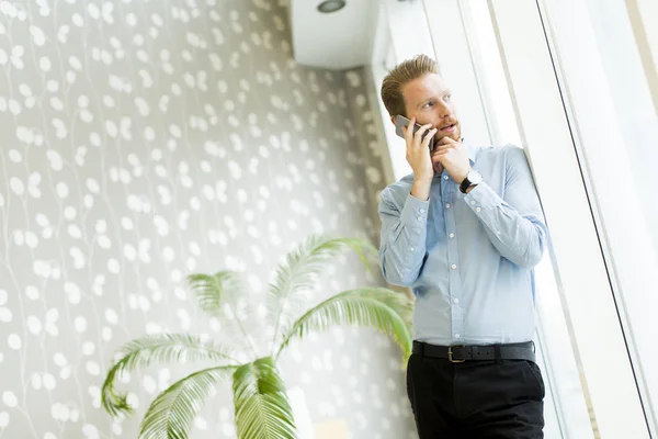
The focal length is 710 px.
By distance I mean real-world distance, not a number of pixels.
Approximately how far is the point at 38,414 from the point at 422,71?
8.97ft

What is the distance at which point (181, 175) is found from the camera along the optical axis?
419cm

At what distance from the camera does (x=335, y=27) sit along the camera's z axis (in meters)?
4.27

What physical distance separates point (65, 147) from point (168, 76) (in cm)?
78

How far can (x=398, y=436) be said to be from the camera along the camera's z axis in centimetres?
434

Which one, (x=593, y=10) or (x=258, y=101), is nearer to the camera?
(x=593, y=10)

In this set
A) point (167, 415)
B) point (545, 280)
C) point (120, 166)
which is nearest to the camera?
point (545, 280)

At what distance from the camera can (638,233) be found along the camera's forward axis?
5.59 feet

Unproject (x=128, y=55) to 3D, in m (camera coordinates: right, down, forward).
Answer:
(-1.21, -0.99, 4.27)

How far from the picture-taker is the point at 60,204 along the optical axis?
3859 millimetres

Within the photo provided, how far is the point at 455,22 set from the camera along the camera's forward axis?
3.10 meters

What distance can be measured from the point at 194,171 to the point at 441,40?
1.80 metres

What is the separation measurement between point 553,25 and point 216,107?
278 centimetres

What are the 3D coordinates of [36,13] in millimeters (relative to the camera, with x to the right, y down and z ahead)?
(-1687, -1187, 4086)

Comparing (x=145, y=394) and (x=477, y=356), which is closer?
(x=477, y=356)

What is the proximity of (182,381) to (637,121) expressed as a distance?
2.54m

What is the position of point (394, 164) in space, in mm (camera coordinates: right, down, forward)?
(413, -350, 4480)

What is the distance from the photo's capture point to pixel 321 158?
4.62 m

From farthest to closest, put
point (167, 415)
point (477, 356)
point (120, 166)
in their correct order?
point (120, 166) > point (167, 415) > point (477, 356)

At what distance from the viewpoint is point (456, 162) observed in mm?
1758

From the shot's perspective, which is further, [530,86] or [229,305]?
[229,305]

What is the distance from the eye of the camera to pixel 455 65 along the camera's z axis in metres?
3.02

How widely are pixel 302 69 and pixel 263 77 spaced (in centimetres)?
29
